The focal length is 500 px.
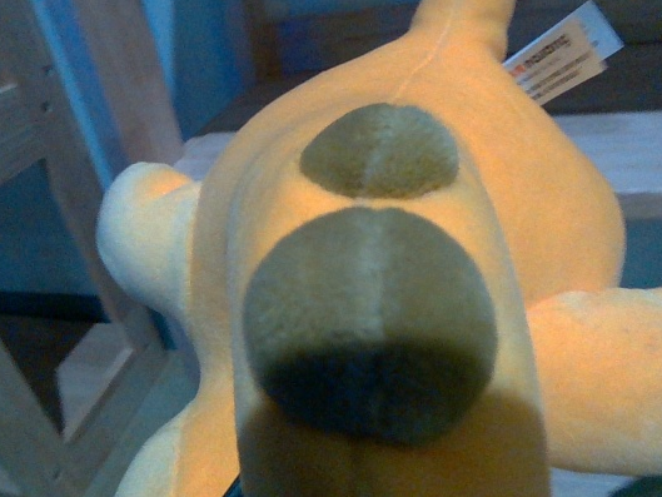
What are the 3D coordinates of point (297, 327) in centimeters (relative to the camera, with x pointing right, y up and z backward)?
(-0.4, -1.0, -6.1)

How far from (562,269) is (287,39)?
48.8 centimetres

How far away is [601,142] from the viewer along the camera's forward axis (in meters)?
0.303

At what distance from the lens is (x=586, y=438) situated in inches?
3.92

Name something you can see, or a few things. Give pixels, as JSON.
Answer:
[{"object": "white tag", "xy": [561, 58]}, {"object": "plush toy", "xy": [406, 254]}]

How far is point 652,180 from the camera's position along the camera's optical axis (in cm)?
26.4

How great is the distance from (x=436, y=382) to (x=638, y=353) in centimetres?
6.0

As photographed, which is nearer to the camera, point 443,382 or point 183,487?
point 443,382

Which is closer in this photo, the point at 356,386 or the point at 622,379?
the point at 356,386

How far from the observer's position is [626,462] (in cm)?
10.1

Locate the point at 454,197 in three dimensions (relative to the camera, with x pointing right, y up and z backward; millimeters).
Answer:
(17, 7, -69)

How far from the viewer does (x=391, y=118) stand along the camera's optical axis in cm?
6.5

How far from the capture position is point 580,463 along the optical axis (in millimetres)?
103

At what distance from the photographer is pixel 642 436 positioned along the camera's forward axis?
0.319 feet

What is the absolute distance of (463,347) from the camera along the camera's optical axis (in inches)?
2.46
